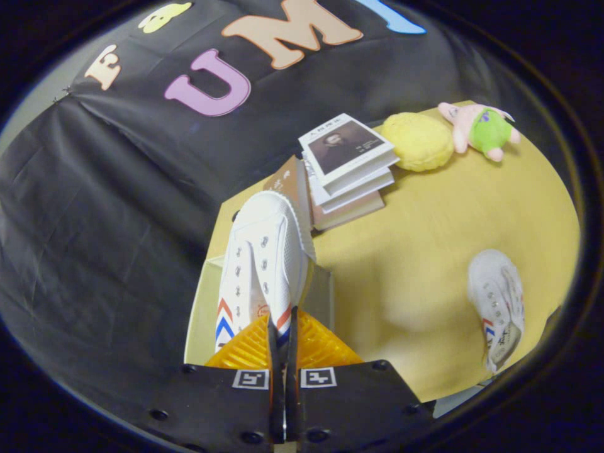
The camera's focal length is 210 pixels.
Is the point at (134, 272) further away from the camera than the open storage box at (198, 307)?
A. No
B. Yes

B. Yes

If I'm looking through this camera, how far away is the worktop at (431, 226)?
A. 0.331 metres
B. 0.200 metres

A. 0.331 metres

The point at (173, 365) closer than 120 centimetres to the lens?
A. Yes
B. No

A. Yes

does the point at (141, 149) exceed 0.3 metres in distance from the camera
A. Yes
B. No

A. Yes

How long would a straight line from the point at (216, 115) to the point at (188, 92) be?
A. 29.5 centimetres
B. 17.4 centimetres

B. 17.4 centimetres

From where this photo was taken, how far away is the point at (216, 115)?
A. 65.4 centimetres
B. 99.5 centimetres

A. 65.4 centimetres

